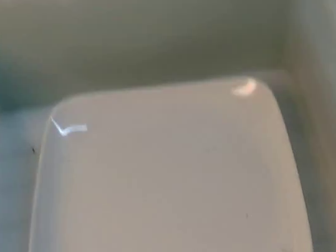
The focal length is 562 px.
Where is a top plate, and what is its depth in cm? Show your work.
Pixel: (168, 180)
Opposite edges: (37, 174), (298, 174)
Span in pixels = 298 - 37 = 261 px
Physical span: about 24.4 cm
Distance from the camera = focal length * physical span / span in pixels = 562 * 24.4 / 261 = 52.5 cm
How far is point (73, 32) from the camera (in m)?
0.571
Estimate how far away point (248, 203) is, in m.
0.520
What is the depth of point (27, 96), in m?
0.614
